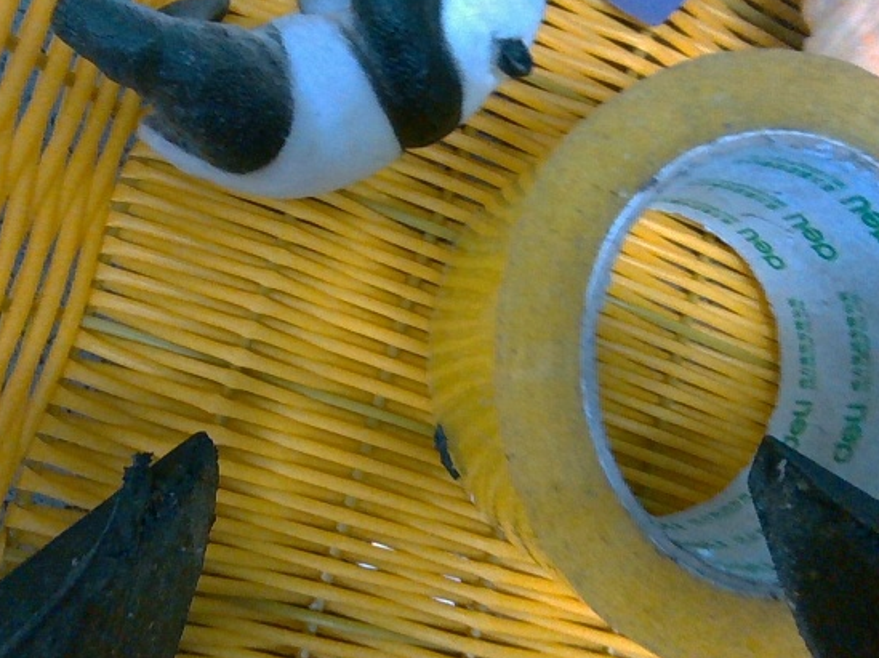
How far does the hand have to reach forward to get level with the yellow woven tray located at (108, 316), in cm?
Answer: approx. 3.7 cm
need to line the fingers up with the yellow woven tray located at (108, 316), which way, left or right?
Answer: left
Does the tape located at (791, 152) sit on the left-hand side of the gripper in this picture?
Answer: no
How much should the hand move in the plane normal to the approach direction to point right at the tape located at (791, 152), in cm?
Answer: right 5.6 cm and up 4.0 cm
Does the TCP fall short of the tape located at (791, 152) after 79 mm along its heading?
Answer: no
